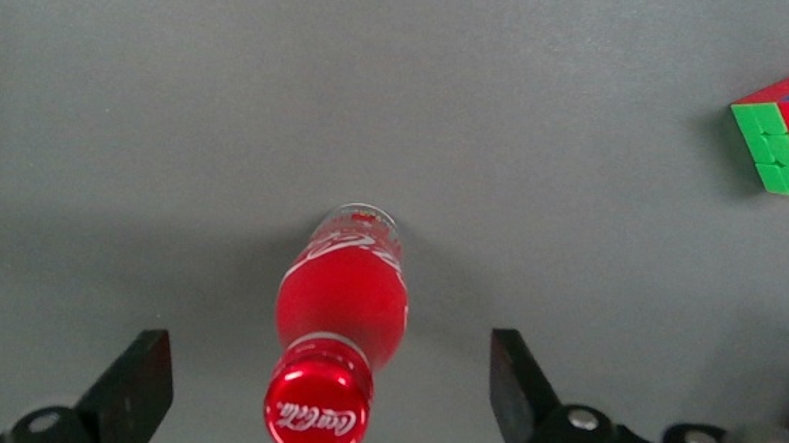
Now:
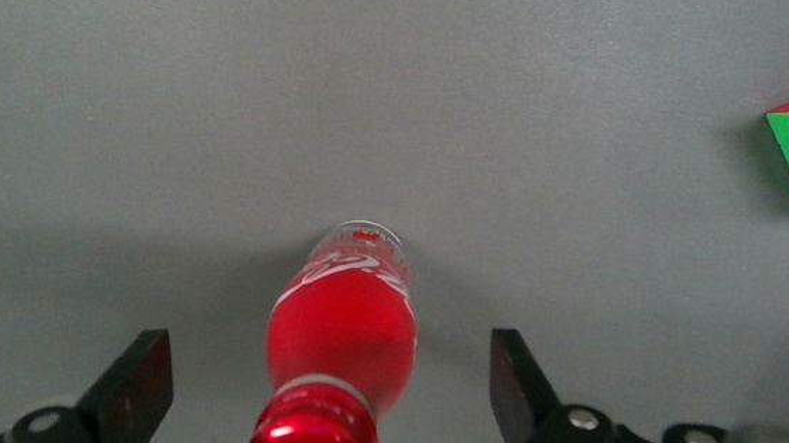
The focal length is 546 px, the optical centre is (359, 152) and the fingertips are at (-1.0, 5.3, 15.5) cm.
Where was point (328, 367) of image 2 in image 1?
[331, 327]
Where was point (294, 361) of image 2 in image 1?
[302, 322]
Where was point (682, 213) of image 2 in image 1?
[653, 196]
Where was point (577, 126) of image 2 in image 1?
[558, 116]
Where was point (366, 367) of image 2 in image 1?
[364, 328]
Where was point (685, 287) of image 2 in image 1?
[654, 263]
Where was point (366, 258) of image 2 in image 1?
[363, 237]
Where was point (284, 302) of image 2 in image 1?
[292, 275]
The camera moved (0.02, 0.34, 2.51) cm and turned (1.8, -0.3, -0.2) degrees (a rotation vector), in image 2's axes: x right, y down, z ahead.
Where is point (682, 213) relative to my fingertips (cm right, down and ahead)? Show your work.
In image 1: (653, 196)
Lens distortion: small
With the camera's turn undone = (653, 196) rotated by (-1.8, 0.3, 0.2) degrees = (657, 215)
Parallax in x = 657 - 682 = -25 px
Pixels from centre = 657 - 359 = 298 px
Depth = (focal length × move right - pixels from centre × move ahead) / parallax = (546 × 0.02 - 298 × 2.51) / (-25) = (10.92 - 747.98) / (-25) = -737.06 / (-25) = 29.5 cm
Right of the camera = (x - centre x) × depth / focal length = (682 - 359) × 29.5 / 546 = 17.5 cm
Down from the camera = (y - centre y) × depth / focal length = (213 - 152) × 29.5 / 546 = 3.3 cm
Offset = (right, down, depth) - fingertips = (17.5, 3.3, 29.5) - (-1.0, 5.3, 15.5) = (18.5, -2.0, 14.0) cm
Between the fingers? no
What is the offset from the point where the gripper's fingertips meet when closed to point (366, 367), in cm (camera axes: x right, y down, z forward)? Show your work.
In image 1: (364, 328)
Lens distortion: small
With the camera's turn undone = (364, 328) rotated by (-1.8, 0.3, 0.2) degrees = (366, 347)
Parallax in y = 347 - 367 = -20 px
Pixels from centre = 347 - 152 = 195 px
Depth = (focal length × move down - pixels from centre × move ahead) / parallax = (546 × 0.34 - 195 × 2.51) / (-20) = (185.64 - 489.45) / (-20) = -303.81 / (-20) = 15.2 cm
Right of the camera = (x - centre x) × depth / focal length = (366 - 359) × 15.2 / 546 = 0.2 cm
Down from the camera = (y - centre y) × depth / focal length = (367 - 152) × 15.2 / 546 = 6.0 cm
Offset = (right, down, depth) - fingertips = (0.2, 6.0, 15.2) - (-1.0, 5.3, 15.5) = (1.2, 0.7, -0.3) cm
Between the fingers? yes
